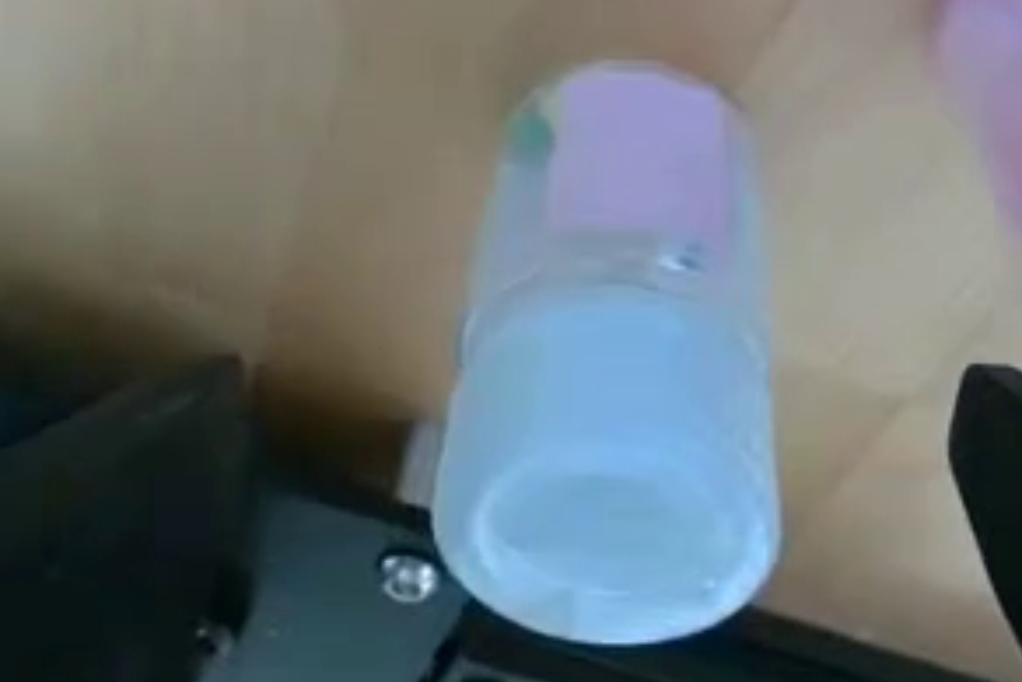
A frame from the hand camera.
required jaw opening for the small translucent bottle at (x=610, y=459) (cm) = 3
